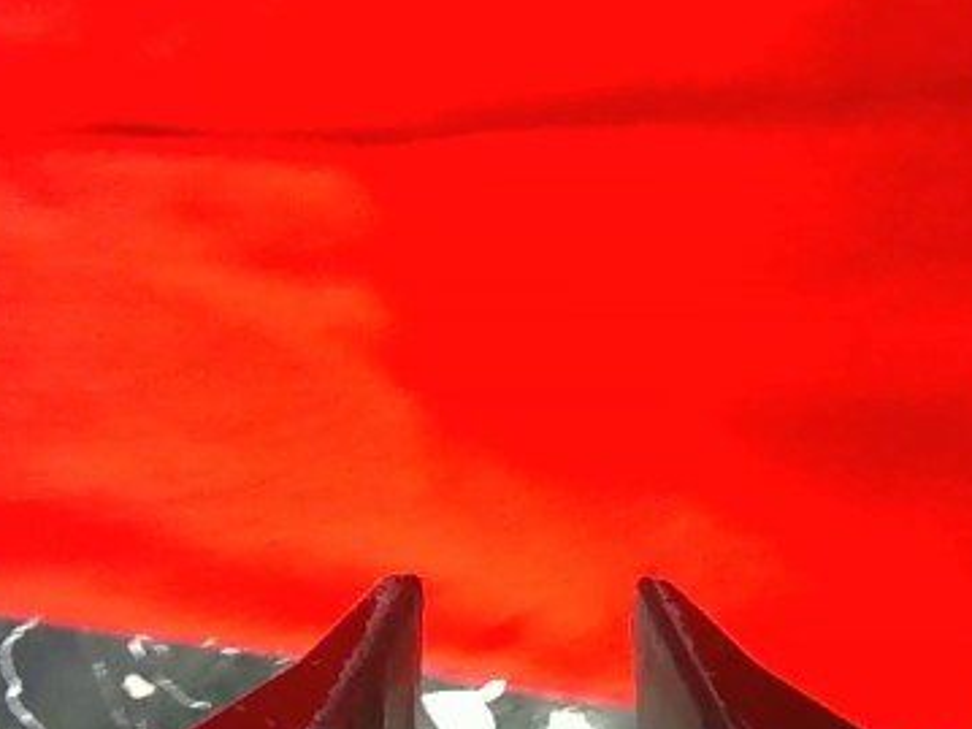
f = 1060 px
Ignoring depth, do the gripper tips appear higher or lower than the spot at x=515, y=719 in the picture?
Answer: Higher.
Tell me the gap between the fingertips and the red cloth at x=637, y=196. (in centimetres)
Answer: 6.1 cm.
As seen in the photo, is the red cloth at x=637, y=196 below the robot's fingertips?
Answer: No.
